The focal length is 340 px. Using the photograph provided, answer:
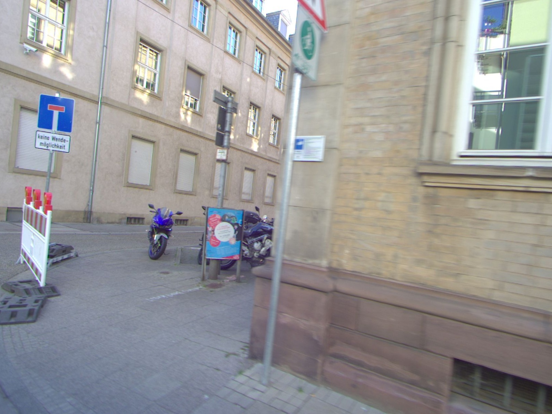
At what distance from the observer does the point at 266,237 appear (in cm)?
702

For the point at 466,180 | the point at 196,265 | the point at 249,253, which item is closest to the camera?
the point at 466,180

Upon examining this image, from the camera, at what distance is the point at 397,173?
8.88 feet

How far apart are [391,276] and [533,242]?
923 millimetres

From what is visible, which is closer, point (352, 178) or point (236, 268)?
point (352, 178)

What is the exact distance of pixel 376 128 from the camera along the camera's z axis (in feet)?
9.12

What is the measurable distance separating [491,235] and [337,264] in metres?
1.12

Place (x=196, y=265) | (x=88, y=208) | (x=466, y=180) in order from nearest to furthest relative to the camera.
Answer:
(x=466, y=180)
(x=196, y=265)
(x=88, y=208)

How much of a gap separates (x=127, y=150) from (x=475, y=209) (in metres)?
14.9

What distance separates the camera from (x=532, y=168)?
243cm

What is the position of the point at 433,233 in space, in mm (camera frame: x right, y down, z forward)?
(1158, 188, 2536)

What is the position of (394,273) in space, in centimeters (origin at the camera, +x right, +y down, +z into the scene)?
(92, 50, 265)

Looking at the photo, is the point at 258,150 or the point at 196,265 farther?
the point at 258,150

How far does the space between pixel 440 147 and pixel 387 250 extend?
838 mm

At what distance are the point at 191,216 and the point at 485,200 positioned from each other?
17.4 metres

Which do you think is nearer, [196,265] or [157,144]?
[196,265]

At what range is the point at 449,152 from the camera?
256 cm

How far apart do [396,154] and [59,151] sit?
233 inches

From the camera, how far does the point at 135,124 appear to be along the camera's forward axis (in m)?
15.1

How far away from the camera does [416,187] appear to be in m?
2.61

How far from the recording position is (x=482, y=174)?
92.1 inches

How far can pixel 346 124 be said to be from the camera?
2927 millimetres

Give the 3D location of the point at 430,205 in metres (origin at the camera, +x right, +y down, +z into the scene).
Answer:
(1.15, -0.01, 2.55)
